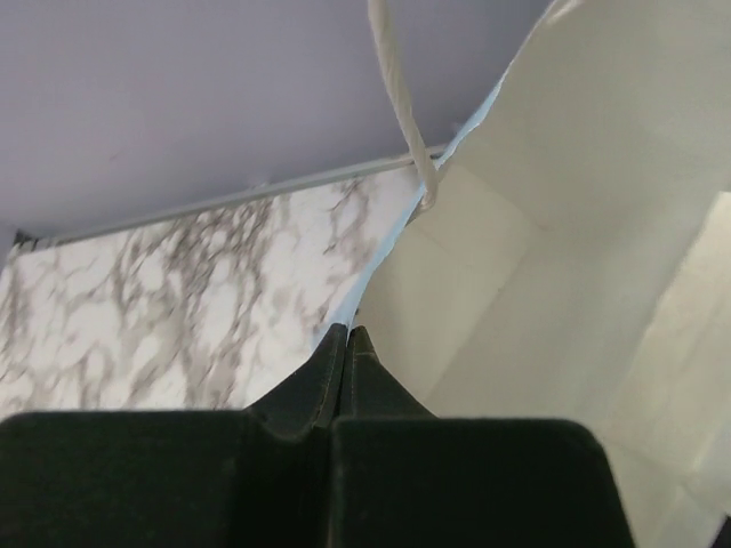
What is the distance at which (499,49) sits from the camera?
16.84 inches

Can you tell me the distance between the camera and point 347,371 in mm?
102

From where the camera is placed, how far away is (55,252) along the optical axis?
62.5 centimetres

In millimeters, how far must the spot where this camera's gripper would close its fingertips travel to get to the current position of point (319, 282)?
332

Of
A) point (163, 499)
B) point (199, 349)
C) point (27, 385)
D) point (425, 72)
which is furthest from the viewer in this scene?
point (27, 385)

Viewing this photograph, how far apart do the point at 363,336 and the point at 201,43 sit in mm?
394

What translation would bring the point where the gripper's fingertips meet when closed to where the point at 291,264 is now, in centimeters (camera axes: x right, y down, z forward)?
(-7.9, -3.6, 34.8)

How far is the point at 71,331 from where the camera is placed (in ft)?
1.834

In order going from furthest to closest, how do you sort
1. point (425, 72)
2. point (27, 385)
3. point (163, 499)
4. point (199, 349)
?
point (27, 385) → point (199, 349) → point (425, 72) → point (163, 499)

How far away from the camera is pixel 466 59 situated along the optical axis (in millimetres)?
437

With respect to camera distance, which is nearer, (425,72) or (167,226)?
(425,72)

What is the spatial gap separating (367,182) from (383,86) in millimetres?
103

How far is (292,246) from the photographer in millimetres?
506

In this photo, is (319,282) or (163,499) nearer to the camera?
(163,499)

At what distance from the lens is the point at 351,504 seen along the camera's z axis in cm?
3.0

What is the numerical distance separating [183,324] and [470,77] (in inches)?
16.25

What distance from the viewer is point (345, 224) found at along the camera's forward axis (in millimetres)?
495

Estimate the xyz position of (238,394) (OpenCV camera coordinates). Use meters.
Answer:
(-0.134, 0.118, 0.457)

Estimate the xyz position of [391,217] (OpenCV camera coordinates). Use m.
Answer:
(0.024, -0.066, 0.481)

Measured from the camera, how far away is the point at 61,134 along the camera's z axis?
19.94 inches

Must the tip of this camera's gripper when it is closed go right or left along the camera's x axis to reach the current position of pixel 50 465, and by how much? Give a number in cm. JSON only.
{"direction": "left", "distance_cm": 1.7}

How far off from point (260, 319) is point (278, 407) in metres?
0.414

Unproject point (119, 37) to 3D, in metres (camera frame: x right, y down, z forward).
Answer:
(-0.225, -0.219, 0.400)

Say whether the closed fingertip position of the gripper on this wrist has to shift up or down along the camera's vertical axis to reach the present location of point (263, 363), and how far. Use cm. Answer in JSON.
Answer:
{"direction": "down", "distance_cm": 6.8}

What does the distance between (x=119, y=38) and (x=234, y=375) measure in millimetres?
336

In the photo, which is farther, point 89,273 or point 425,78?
point 89,273

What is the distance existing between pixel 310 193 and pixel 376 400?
463mm
